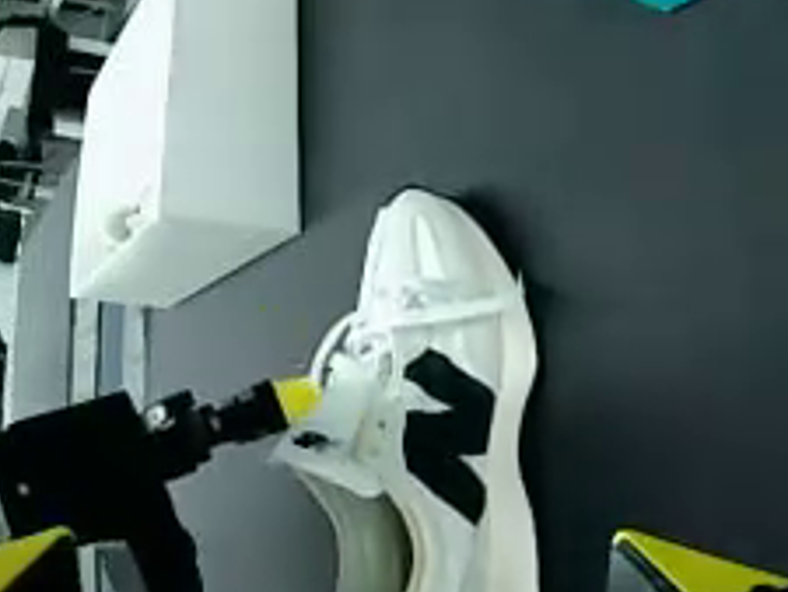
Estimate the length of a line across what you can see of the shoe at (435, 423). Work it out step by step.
True span ≈ 12.5 cm
Edge pixels: (302, 425), (519, 422)
Span in pixels = √((519 - 302)² + (425 - 422)²) = 217 px
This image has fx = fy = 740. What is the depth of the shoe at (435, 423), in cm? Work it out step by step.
Depth = focal length × true span / span in pixels = 740 × 12.5 / 217 = 42.6 cm
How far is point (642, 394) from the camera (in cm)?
35.8
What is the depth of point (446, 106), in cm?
52.3
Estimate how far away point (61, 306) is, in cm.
176.5
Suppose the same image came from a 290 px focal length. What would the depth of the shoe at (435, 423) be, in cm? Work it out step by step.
Depth = focal length × true span / span in pixels = 290 × 12.5 / 217 = 16.7 cm
